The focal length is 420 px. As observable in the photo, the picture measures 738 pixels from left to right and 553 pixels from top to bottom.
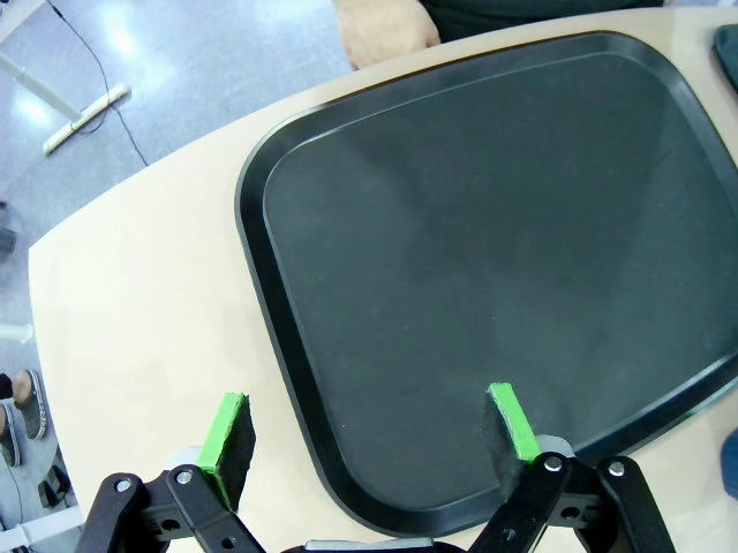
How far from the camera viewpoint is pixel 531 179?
0.775 ft

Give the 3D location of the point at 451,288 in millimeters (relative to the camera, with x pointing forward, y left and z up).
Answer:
(230, -46, -3)

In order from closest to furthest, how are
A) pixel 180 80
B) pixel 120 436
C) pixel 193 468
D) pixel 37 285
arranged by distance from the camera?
pixel 193 468
pixel 120 436
pixel 37 285
pixel 180 80

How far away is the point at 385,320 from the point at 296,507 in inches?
4.88

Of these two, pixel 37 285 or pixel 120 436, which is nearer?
pixel 120 436

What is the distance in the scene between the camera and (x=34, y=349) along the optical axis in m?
1.223

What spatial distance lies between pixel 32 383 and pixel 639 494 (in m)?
1.768

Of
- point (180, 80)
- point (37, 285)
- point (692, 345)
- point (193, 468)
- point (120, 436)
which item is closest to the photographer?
point (193, 468)

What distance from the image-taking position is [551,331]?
0.220 meters

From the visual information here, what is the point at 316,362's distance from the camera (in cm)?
23.1

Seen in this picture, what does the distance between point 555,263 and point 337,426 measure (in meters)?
0.156

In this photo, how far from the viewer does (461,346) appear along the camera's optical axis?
224mm

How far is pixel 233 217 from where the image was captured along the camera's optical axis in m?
0.257

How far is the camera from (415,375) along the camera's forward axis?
22.4 centimetres

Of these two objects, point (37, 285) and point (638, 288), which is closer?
point (638, 288)

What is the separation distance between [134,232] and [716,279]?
406mm

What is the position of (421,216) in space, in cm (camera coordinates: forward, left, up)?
(23.9, -3.1, 3.9)

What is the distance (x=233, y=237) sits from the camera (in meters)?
0.254

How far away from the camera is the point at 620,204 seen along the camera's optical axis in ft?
0.745

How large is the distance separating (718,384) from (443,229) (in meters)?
0.209

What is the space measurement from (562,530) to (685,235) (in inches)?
8.05

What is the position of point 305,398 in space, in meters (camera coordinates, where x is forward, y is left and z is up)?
(0.220, 0.035, -0.062)

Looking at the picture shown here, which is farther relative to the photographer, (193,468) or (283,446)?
(283,446)
